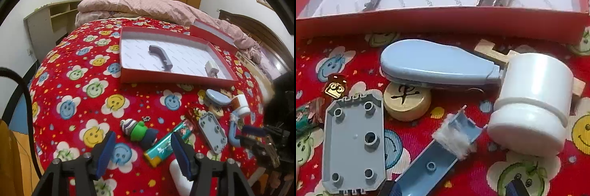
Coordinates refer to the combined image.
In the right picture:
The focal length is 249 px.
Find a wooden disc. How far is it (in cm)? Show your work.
Pixel: (406, 98)
Endpoints: (384, 99), (429, 107)
Size in pixels = √((429 − 384)² + (107 − 99)²) = 46 px
True size ≈ 3.0 cm
Distance from the camera = focal length × true size ÷ size in pixels = 249 × 3.0 ÷ 46 = 16.2 cm
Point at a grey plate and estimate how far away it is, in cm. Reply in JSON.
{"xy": [354, 145], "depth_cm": 15.2}
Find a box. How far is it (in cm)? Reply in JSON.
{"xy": [439, 19], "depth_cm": 16.5}
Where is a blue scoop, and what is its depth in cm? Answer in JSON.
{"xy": [435, 166], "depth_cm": 13.5}
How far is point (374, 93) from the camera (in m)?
0.16
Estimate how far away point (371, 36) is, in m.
0.20
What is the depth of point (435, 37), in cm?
18.4
